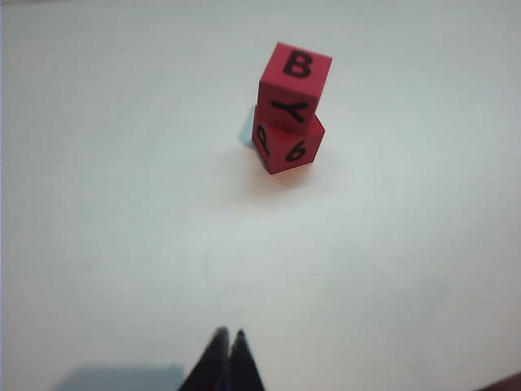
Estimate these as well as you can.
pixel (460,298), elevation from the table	0 mm
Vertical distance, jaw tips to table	205 mm
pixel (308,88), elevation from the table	99 mm
